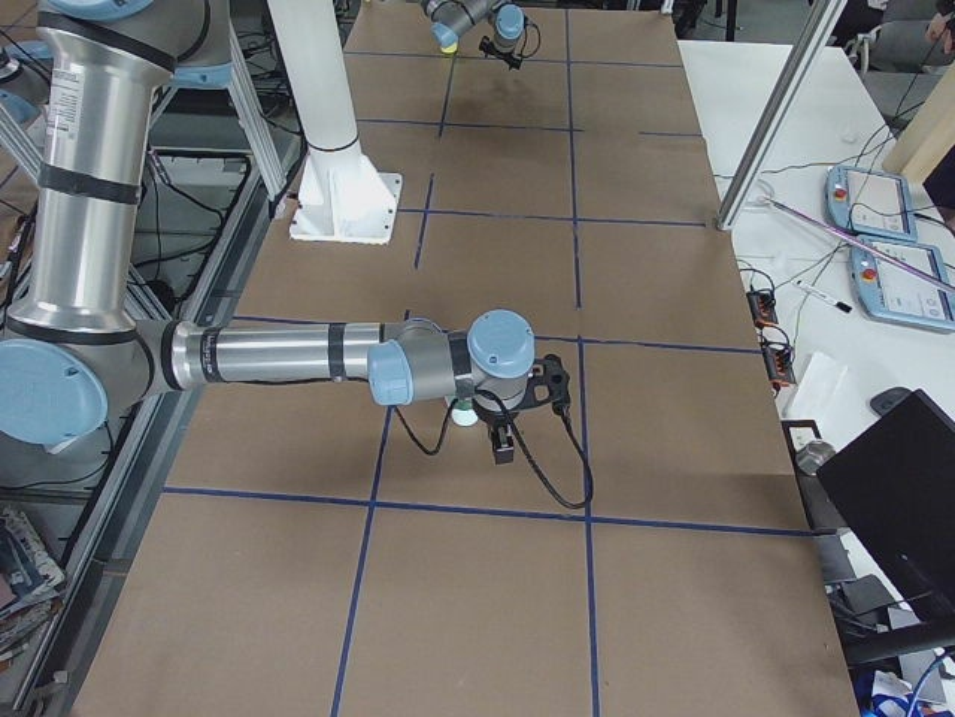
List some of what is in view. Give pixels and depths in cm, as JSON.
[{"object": "stack of magazines", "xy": [32, 581], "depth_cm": 151.9}, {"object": "aluminium frame post", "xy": [775, 127], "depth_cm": 118.4}, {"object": "black laptop", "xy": [891, 492], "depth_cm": 84.1}, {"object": "small metal cup", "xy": [812, 456], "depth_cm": 108.8}, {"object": "black computer mouse", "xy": [885, 401], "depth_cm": 122.5}]
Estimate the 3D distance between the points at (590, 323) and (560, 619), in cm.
63.0
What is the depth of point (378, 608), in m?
0.92
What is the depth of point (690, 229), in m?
1.45
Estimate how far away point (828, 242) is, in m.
1.57
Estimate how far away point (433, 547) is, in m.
0.98
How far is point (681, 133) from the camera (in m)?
1.69
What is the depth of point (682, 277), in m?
1.35
